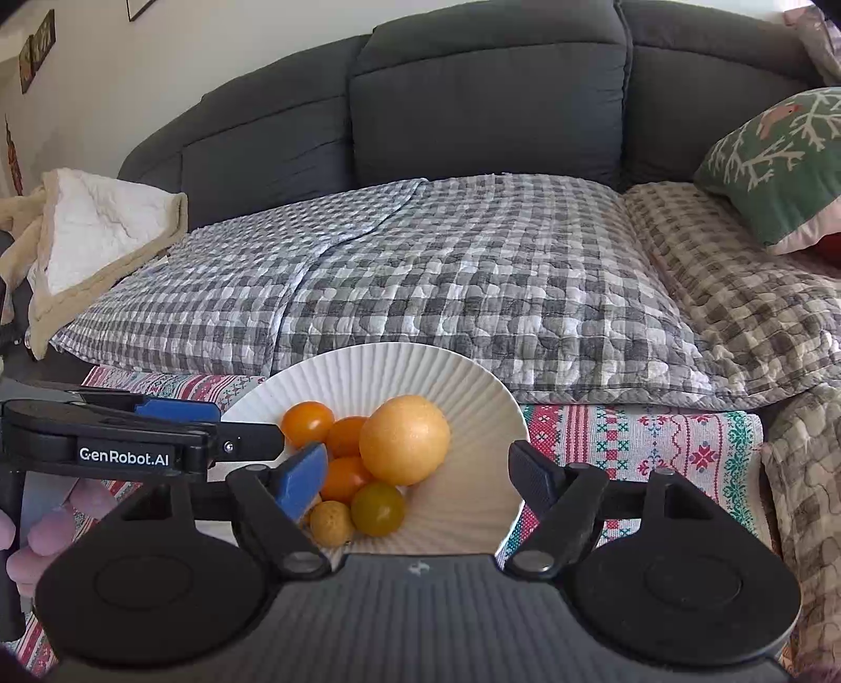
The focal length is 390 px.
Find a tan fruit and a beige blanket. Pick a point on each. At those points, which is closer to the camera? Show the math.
Tan fruit: at (404, 442), depth ≈ 19.3 cm
Beige blanket: at (100, 226), depth ≈ 90.3 cm
Compare the depths: 19.3 < 90.3
Closer: tan fruit
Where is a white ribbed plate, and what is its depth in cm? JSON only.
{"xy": [465, 508], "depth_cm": 18.0}
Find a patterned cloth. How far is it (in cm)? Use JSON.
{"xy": [532, 276], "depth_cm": 29.5}
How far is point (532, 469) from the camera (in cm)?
10.9
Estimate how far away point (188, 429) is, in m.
0.137
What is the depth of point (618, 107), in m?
0.513
